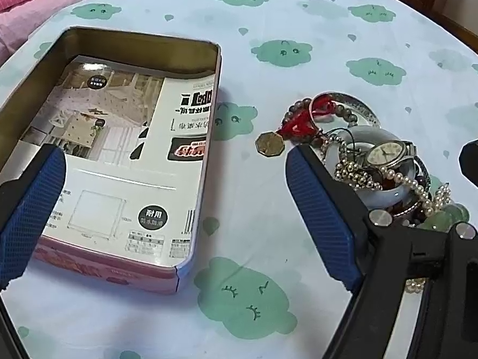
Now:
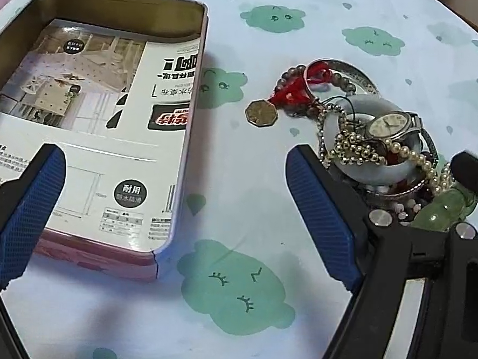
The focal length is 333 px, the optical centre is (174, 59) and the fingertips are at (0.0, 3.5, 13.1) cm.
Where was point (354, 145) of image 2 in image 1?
[352, 174]
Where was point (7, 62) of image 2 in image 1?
[35, 97]
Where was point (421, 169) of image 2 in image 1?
[414, 192]
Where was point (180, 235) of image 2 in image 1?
[197, 254]
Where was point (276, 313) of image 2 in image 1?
[280, 320]
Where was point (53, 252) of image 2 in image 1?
[84, 269]
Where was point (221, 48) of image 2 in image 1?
[233, 83]
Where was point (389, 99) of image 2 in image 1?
[387, 129]
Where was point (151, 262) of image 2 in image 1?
[171, 276]
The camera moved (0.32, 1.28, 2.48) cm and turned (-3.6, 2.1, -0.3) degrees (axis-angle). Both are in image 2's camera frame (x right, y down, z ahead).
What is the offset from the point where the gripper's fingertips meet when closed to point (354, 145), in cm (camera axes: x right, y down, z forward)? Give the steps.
Same point in image 1: (352, 174)
Lens distortion: too large to triangulate
Estimated depth ≈ 17.0 cm
Right of the camera ≈ 10.6 cm
Down from the camera ≈ 5.1 cm
From the fingertips = (right, down, depth) - fingertips = (10.6, 5.1, 17.0) - (0.0, 3.5, 13.1) = (10.6, 1.6, 3.9) cm
If I closed now, would that point be between the fingertips? no
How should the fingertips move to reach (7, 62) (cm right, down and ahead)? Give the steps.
Same point in image 1: (35, 97)
Lens distortion: too large to triangulate
Estimated depth ≈ 24.0 cm
Right of the camera ≈ -13.2 cm
Down from the camera ≈ 0.3 cm
From the fingertips = (right, down, depth) - fingertips = (-13.2, 0.3, 24.0) - (0.0, 3.5, 13.1) = (-13.2, -3.2, 10.9) cm
If I closed now, would that point be between the fingertips? no
